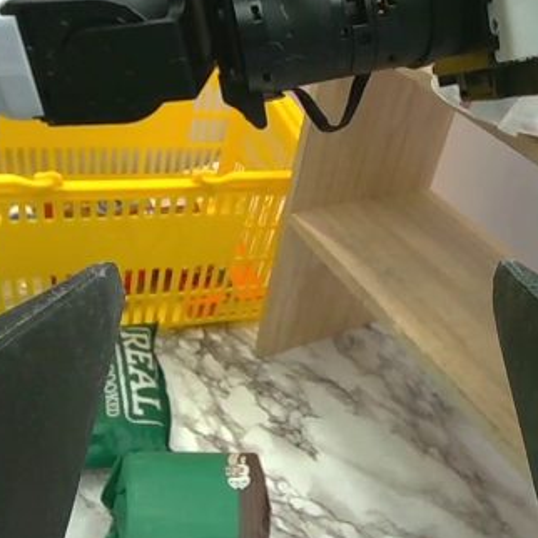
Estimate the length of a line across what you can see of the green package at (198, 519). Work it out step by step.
Actual size ≈ 11.9 cm
Edges: (114, 519), (269, 519)
Size in pixels = 269 - 114 = 155 px
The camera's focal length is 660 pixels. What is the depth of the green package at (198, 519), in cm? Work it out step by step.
Distance from the camera = focal length × actual size / size in pixels = 660 × 11.9 / 155 = 50.7 cm
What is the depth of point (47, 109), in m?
0.290
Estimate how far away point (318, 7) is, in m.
0.271
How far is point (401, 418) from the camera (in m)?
0.759
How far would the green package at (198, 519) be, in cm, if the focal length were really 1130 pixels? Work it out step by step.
Distance from the camera = focal length × actual size / size in pixels = 1130 × 11.9 / 155 = 86.8 cm
